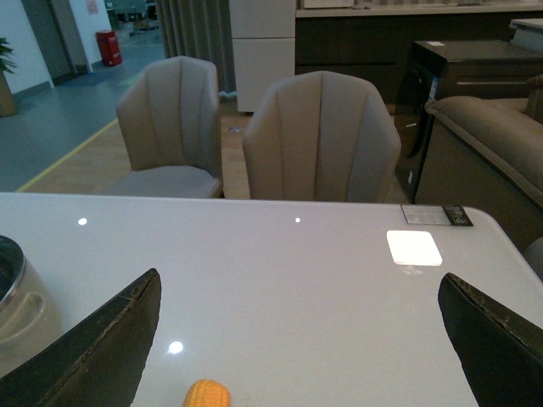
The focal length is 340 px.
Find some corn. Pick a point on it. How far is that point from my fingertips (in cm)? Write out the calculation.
Where the fingertips would meet: pixel (298, 283), depth ≈ 10.0 cm
Corn: pixel (206, 393), depth ≈ 36.0 cm
Ahead = object depth - fingertip depth = 36.0 - 10.0 = 26.0 cm
Right of the fingertips ≈ -7.8 cm
Down from the fingertips ≈ 17.8 cm
Distance = sqrt(ahead^2 + right^2 + down^2) = sqrt(26.0^2 + (-7.8)^2 + 17.8^2) = 32.5 cm
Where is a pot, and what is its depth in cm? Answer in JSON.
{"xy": [29, 311], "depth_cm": 39.0}
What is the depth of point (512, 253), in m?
0.65
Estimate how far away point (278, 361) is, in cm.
46.2
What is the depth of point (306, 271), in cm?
61.4
